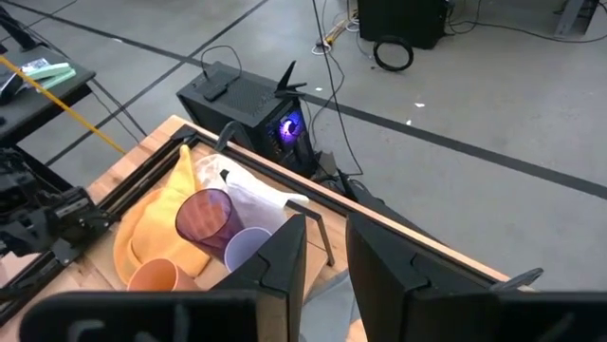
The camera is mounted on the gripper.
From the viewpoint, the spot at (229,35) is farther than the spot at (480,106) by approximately 1.21 metres.
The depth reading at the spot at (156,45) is 3.26 metres.
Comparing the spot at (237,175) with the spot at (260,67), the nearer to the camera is the spot at (237,175).
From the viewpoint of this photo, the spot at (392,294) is 0.07 metres away.
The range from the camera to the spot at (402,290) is 0.07 metres.
